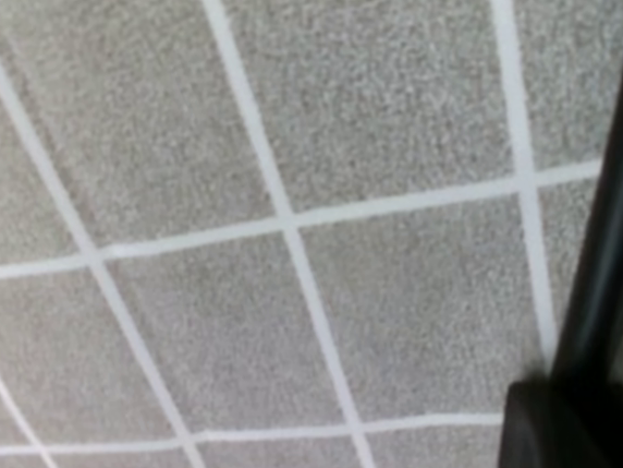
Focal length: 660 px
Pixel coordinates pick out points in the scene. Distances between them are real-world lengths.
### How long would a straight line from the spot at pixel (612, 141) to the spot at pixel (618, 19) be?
~0.6 inches.

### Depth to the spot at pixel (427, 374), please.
~4.6 inches.

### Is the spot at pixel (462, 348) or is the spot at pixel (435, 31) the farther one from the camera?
The spot at pixel (462, 348).

